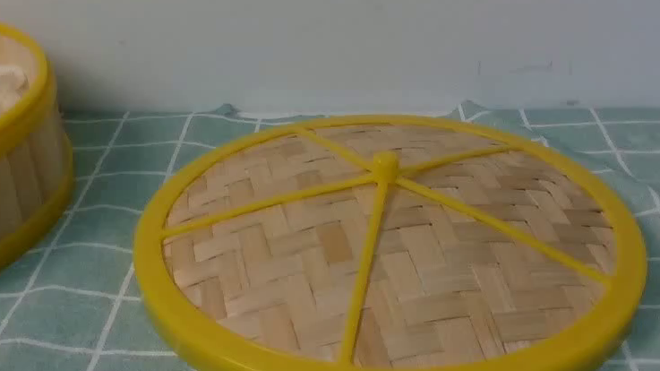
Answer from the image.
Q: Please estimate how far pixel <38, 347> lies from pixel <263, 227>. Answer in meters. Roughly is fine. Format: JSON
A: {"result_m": 0.12}
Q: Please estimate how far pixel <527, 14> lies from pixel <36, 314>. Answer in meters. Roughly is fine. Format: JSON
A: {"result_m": 0.36}
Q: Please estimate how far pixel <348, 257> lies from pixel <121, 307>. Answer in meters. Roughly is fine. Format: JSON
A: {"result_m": 0.11}
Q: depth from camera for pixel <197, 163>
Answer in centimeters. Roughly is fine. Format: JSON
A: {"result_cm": 47}
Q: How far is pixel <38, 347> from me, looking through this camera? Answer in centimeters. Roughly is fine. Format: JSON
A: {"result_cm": 35}
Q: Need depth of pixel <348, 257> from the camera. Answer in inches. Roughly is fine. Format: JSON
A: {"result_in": 15}
